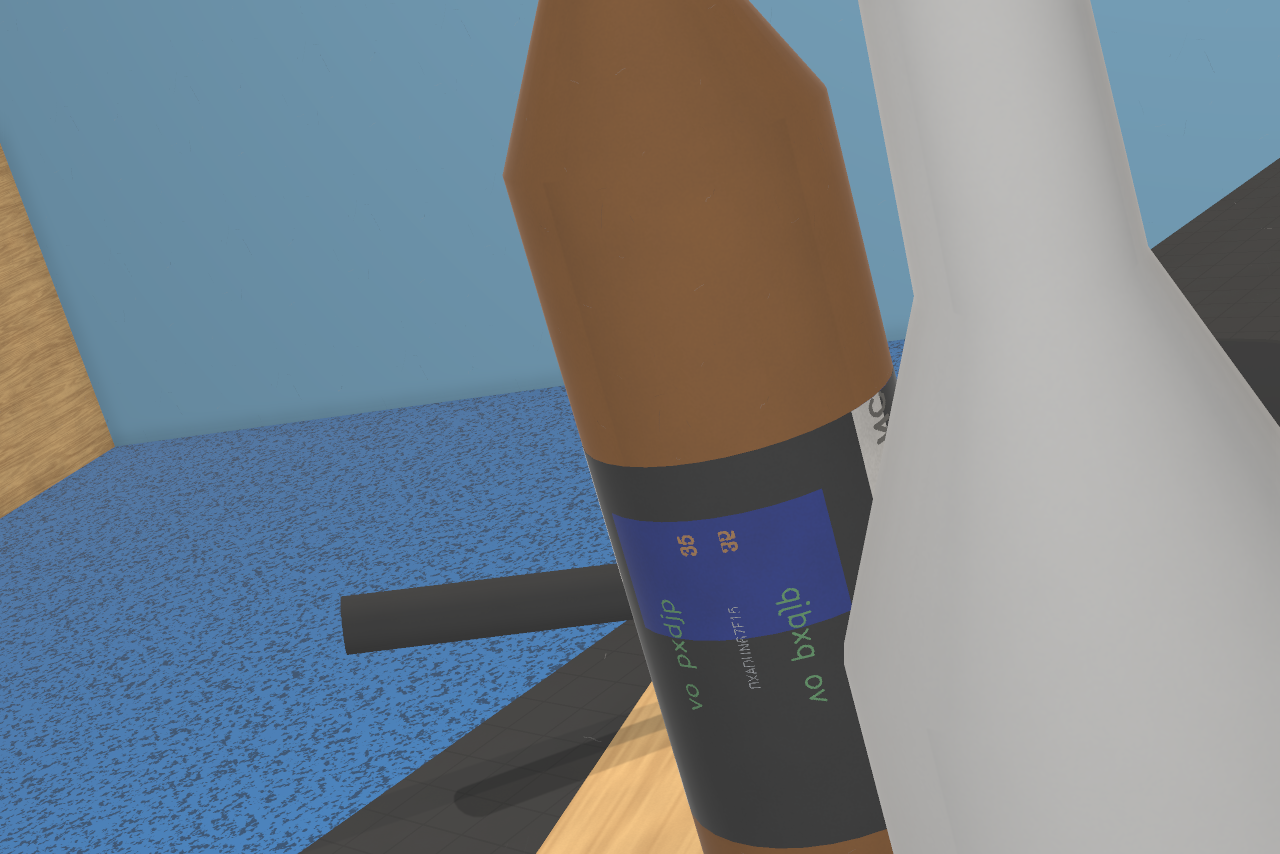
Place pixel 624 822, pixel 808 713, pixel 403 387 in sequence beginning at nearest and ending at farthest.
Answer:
pixel 808 713
pixel 624 822
pixel 403 387

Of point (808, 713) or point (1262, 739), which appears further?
point (808, 713)

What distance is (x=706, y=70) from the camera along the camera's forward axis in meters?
0.450

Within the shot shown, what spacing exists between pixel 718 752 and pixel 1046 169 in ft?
0.981

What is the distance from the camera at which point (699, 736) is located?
50.8 cm

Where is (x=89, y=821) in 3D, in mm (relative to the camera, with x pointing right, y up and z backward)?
(-675, -484, -2267)

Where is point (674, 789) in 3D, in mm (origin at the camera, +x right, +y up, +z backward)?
(12, -125, -637)

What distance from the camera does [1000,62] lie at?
23.0cm

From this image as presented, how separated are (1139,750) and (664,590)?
265 mm

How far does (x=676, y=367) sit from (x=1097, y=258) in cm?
23.0

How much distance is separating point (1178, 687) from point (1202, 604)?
0.011 m

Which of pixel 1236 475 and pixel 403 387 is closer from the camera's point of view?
pixel 1236 475

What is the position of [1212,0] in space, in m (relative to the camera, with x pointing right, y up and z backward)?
(0.874, 0.651, -2.825)

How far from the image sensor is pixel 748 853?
20.27 inches

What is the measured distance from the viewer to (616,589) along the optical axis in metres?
0.684

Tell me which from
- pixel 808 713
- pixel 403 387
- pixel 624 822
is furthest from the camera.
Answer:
pixel 403 387

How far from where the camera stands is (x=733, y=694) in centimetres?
49.3

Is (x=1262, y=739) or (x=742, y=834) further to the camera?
(x=742, y=834)

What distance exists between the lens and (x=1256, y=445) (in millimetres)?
244

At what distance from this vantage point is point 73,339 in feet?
13.054

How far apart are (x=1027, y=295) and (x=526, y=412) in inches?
126.49

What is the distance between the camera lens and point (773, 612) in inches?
18.95

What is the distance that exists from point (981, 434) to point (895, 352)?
2966 millimetres
